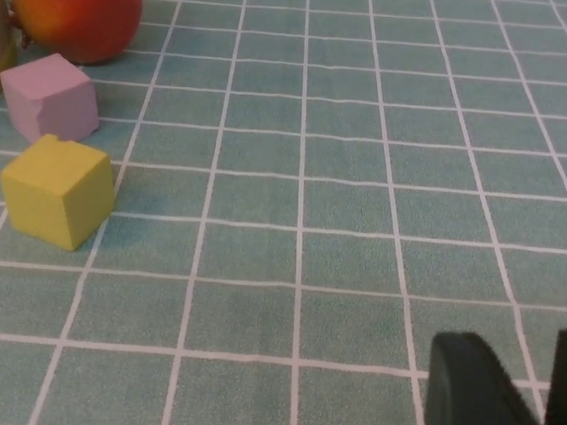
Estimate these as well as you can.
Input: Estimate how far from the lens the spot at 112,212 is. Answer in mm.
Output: Approx. 326 millimeters.
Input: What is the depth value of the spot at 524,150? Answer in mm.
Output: Approx. 391 millimeters.
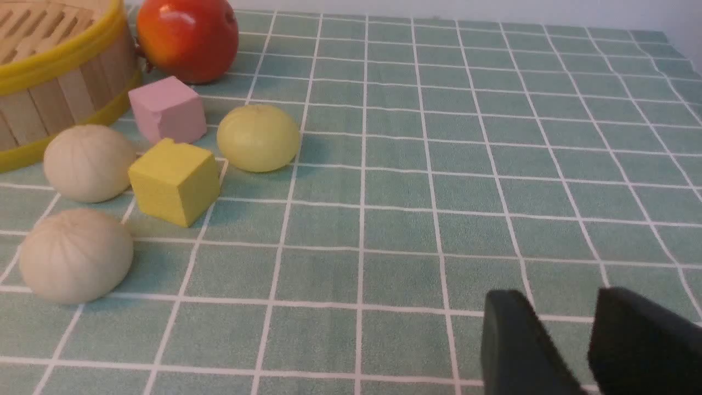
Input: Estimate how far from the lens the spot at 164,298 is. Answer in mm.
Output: Approx. 266 millimeters.
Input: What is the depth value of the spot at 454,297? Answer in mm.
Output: Approx. 278 millimeters.
